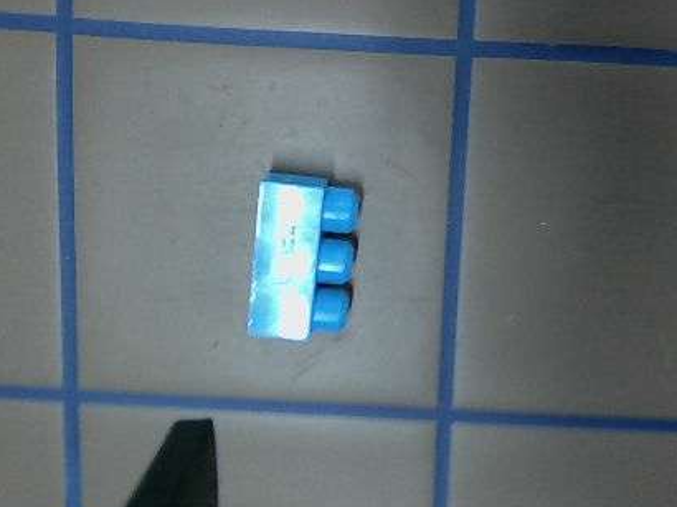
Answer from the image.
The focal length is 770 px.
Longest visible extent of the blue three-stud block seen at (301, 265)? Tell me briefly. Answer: Looks like 98 mm.
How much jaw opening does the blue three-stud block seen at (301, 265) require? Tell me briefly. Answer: The blue three-stud block seen at (301, 265): about 57 mm.
